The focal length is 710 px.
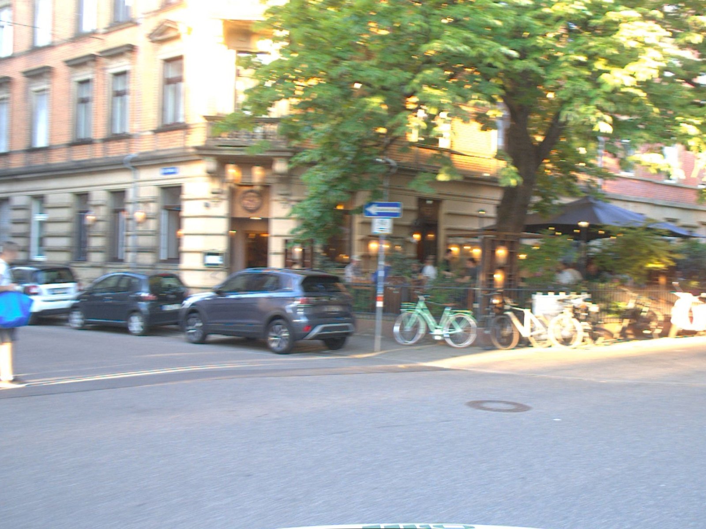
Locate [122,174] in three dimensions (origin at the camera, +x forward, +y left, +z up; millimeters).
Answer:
(23072, 7354, 2751)

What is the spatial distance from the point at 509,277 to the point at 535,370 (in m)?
3.78

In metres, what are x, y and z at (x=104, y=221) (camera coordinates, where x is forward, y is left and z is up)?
(23.58, 8.09, 1.34)

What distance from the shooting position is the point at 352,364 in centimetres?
1221

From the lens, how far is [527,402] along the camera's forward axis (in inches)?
348

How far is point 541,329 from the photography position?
15242 millimetres

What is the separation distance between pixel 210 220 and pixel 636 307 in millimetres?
11650

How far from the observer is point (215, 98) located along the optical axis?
67.2 ft

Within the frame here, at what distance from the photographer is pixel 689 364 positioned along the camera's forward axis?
43.9 feet

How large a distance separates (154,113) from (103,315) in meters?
6.91

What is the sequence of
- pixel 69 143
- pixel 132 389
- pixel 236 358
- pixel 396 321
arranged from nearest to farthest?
pixel 132 389 < pixel 236 358 < pixel 396 321 < pixel 69 143

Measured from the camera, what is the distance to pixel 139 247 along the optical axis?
22.3 m

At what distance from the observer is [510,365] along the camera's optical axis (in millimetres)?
12725

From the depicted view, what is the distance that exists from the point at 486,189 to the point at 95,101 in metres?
13.5

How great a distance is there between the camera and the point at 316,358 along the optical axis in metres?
13.0

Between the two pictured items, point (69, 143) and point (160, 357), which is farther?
point (69, 143)

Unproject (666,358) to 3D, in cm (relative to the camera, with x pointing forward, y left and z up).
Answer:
(1403, -626, -180)

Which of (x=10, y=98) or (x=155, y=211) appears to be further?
(x=10, y=98)

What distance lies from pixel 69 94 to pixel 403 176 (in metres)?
12.1

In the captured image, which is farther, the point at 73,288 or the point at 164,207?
the point at 164,207

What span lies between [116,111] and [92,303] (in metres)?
8.27

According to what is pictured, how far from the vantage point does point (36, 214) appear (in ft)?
87.2

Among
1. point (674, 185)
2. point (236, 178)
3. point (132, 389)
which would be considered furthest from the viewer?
point (674, 185)
